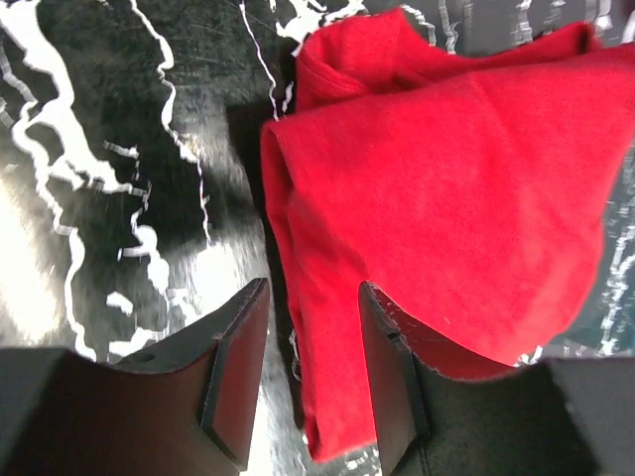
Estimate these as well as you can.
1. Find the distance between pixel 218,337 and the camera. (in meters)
0.088 m
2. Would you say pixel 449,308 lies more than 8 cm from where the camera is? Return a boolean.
true
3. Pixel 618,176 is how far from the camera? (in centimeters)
32.9 cm
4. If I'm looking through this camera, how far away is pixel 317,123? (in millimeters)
143 mm
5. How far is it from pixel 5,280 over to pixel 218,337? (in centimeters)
10.5 cm
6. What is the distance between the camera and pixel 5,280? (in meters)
0.139 m
